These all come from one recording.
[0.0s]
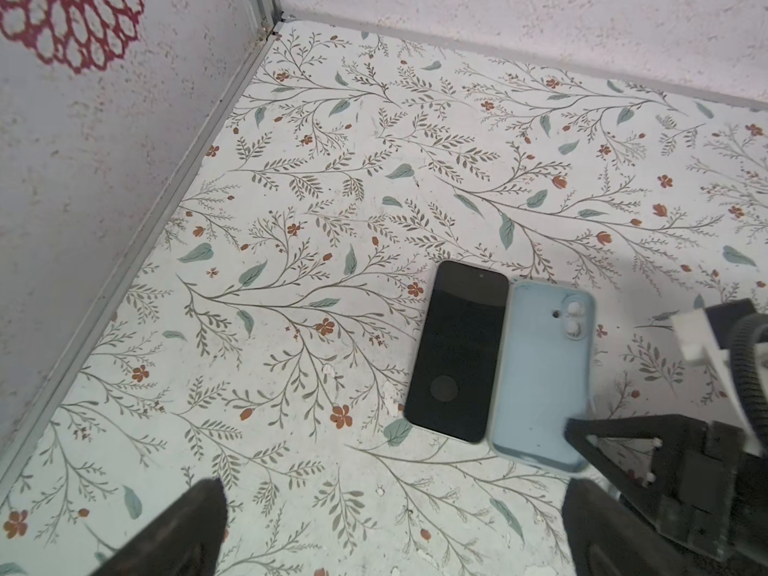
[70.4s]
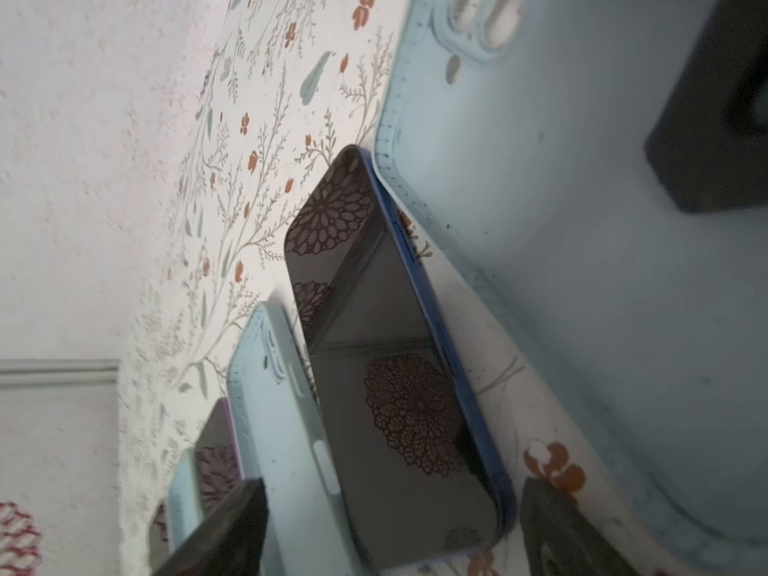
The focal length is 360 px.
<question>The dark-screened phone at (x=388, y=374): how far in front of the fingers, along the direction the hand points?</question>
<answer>Close to 42 mm.</answer>
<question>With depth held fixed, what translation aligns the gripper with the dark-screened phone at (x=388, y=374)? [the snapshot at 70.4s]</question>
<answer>Move the gripper 4 mm to the left and 4 mm up.</answer>
